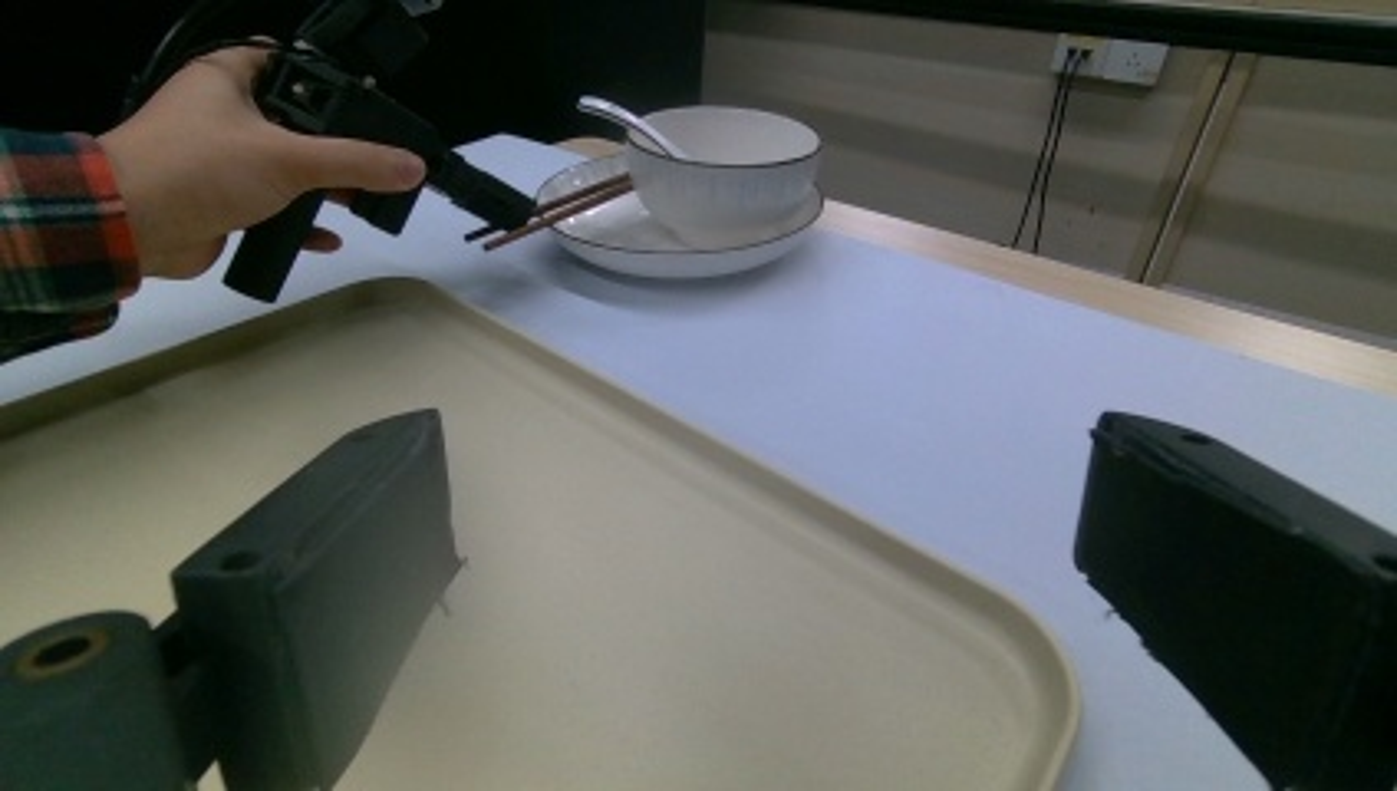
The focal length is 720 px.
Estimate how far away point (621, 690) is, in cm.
20.2
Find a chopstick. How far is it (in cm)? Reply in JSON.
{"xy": [551, 212], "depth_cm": 41.5}
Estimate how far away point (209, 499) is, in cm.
26.4
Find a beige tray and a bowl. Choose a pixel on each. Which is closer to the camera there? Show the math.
Beige tray: at (696, 637), depth ≈ 21.6 cm
Bowl: at (729, 192), depth ≈ 38.2 cm
Comparison: 21.6 < 38.2
Closer: beige tray
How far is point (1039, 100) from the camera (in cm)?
136.6
